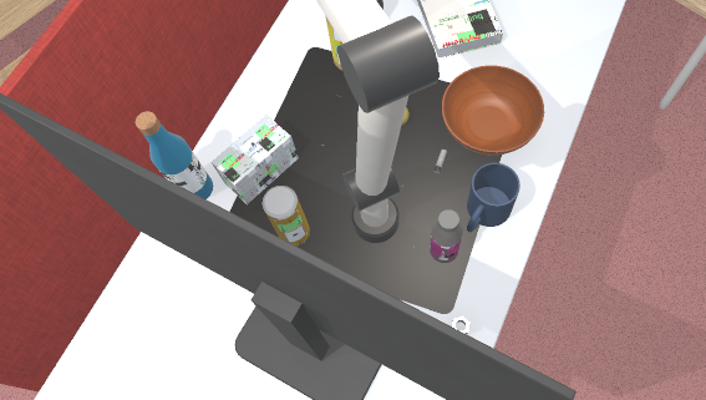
Q1. Straight-line distance, the box at (255, 158) to the surface at (695, 344) in millimetres? Number only.
A1. 1453

Q2. For my depth test, please say which of the surface at (229, 81) and the can at (287, 214) is the farther object.
A2. surface at (229, 81)

Q3. From the camera, how far is the bottle at (446, 237) in millimetres? Number only.
A3. 913

Q4. Given 1000 millimetres, is the surface at (671, 364) nearer the camera than that? Answer yes or no.
A4. No

